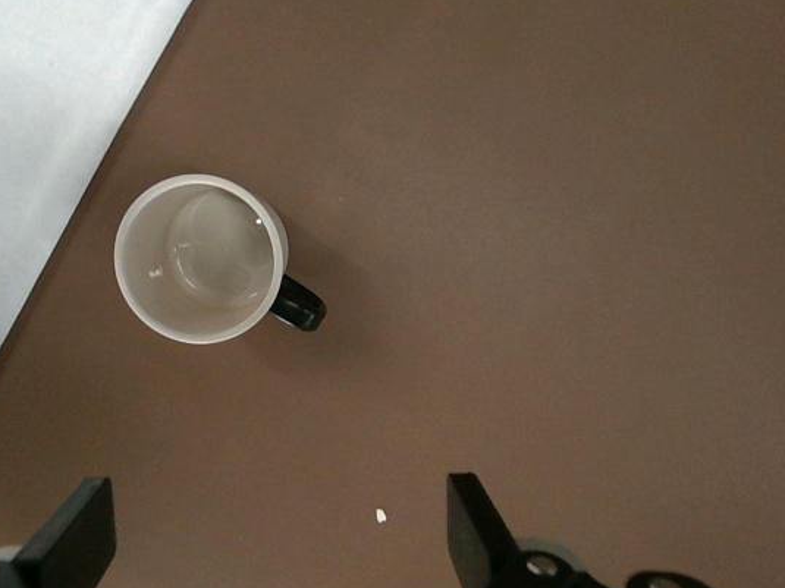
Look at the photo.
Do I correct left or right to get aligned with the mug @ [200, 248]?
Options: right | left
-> left
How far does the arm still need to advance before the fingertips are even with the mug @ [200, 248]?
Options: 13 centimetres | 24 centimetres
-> 24 centimetres
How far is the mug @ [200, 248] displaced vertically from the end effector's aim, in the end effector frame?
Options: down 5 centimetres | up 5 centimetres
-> up 5 centimetres
